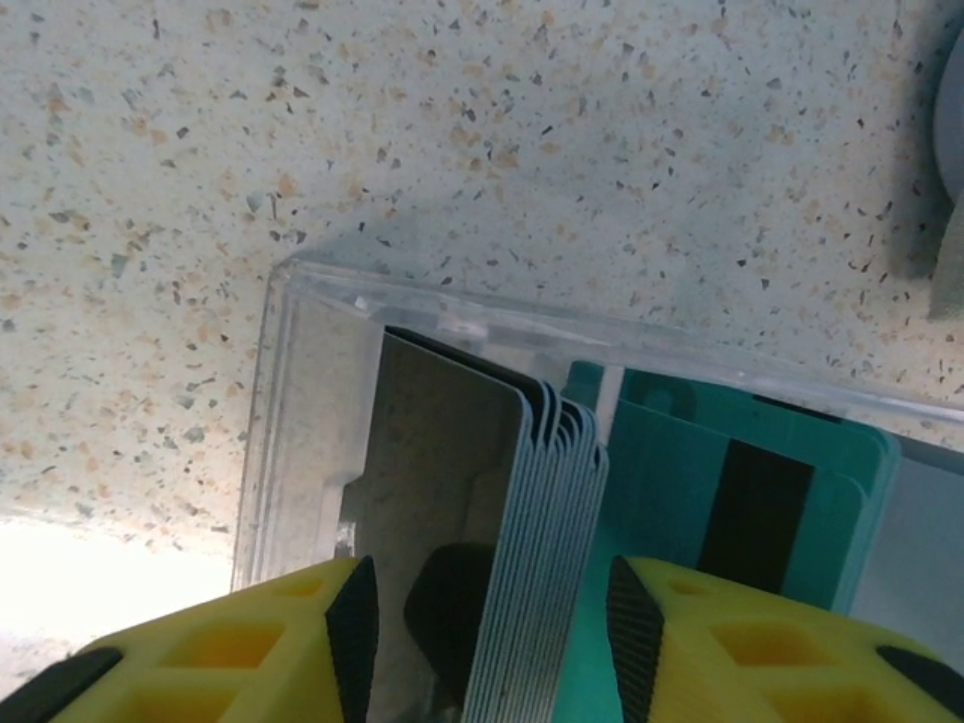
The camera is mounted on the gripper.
1. I need to point straight at the grey cards at (497, 497). How much left/right, how much up/down? Tell me briefly.
About 0.000 meters to the right and 0.023 meters up.
